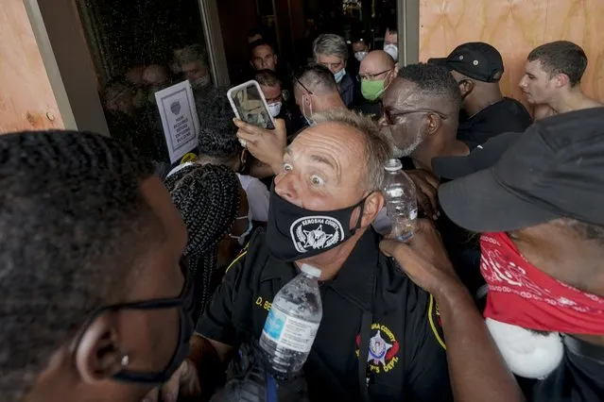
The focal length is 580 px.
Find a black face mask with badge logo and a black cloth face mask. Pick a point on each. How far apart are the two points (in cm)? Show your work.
Black face mask with badge logo: pixel (307, 228), depth ≈ 106.1 cm
Black cloth face mask: pixel (183, 334), depth ≈ 73.1 cm
Offset across the image ≈ 19.7 cm
Depth offset = 106.1 − 73.1 = 33.0 cm
Distance = √(offset across the image² + depth offset²) = √(19.7² + 33.0²) = 38.4 cm
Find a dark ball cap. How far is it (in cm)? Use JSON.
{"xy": [474, 61], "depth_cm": 171.1}
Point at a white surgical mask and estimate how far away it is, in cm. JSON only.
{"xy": [526, 349], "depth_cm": 88.7}
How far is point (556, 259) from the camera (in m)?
0.80
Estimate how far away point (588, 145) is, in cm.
74.8
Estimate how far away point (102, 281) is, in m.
0.62
